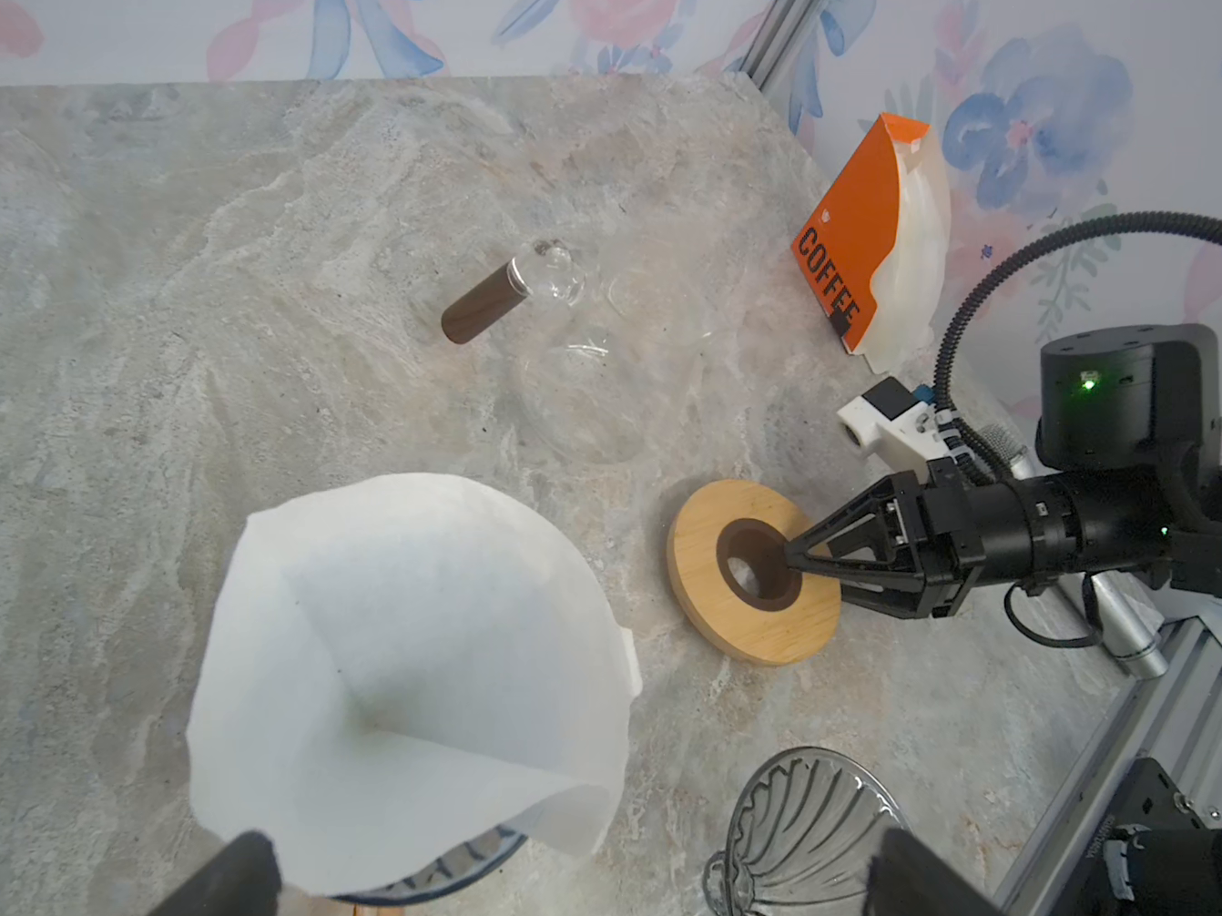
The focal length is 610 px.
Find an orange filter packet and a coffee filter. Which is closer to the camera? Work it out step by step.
Orange filter packet: pixel (864, 237), depth: about 52.8 cm
Coffee filter: pixel (406, 671), depth: about 21.0 cm
Comparison: 21.0 < 52.8
Closer to the camera: coffee filter
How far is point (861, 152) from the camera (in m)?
0.519
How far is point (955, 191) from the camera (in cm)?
64.4
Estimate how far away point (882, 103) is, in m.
0.671
